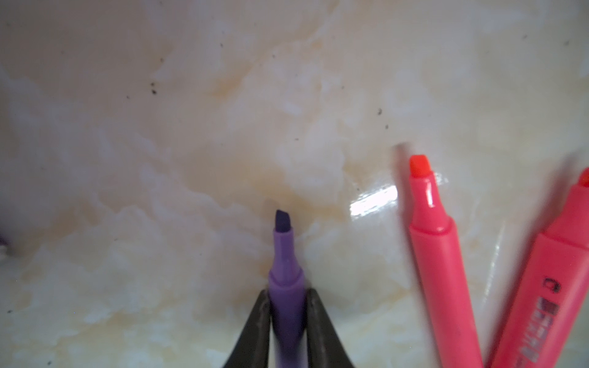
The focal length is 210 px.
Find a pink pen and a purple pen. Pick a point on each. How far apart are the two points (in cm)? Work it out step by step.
Pink pen: pixel (432, 228), depth ≈ 7.0 cm
Purple pen: pixel (287, 276), depth ≈ 7.8 cm
Difference across the image ≈ 5.3 cm
Depth difference = 7.8 - 7.0 = 0.8 cm
Straight-line distance = √(difference across the image² + depth difference²) = √(5.3² + 0.8²) = 5.4 cm
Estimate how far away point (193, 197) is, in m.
0.078
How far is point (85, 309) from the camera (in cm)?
9.5
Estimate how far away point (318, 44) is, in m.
0.063
